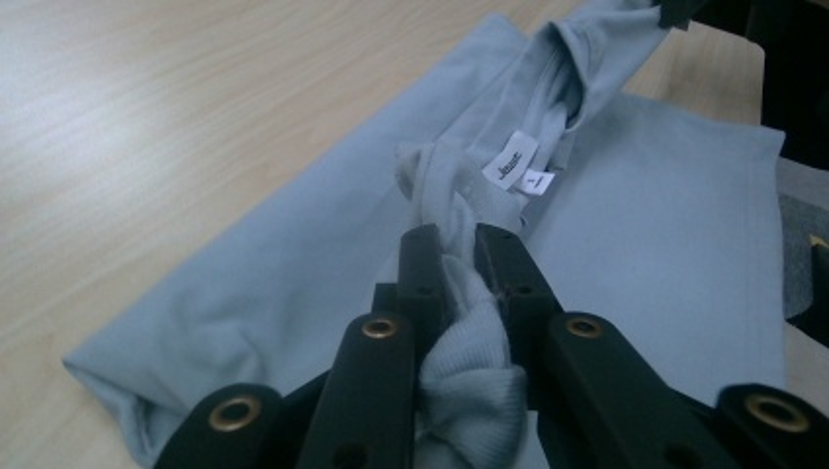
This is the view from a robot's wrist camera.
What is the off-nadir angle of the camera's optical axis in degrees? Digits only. 40
